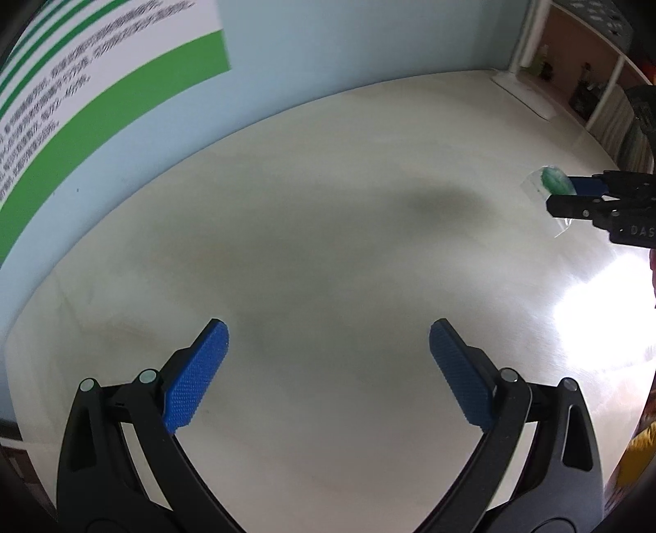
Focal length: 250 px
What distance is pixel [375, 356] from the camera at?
It's roughly 15.2 centimeters from the lens.

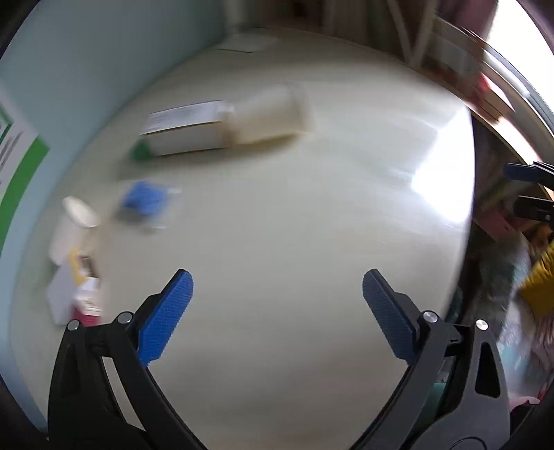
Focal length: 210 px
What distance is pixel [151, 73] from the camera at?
It's roughly 36.9 centimeters from the lens.

